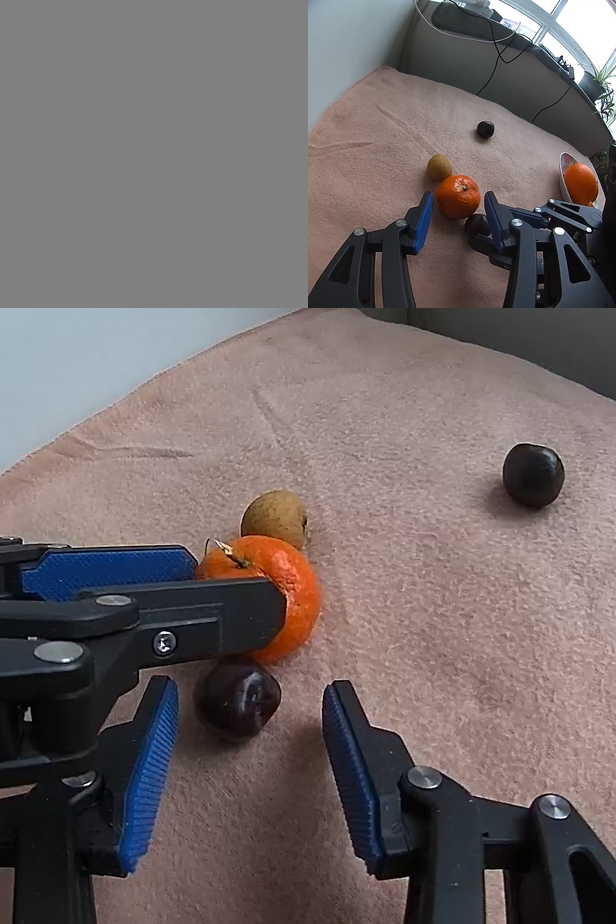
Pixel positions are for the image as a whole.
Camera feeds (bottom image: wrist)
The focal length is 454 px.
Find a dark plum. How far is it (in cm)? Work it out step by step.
Location: (237, 701)
Endpoints: (205, 673), (267, 722)
Apparent size = √((267 − 205)² + (722 − 673)²) = 79 px
Actual size ≈ 2.2 cm
Depth = focal length × actual size ÷ apparent size = 454 × 2.2 ÷ 79 = 12.6 cm
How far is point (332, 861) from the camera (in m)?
0.100
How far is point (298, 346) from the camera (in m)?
0.281
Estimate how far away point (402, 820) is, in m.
0.068
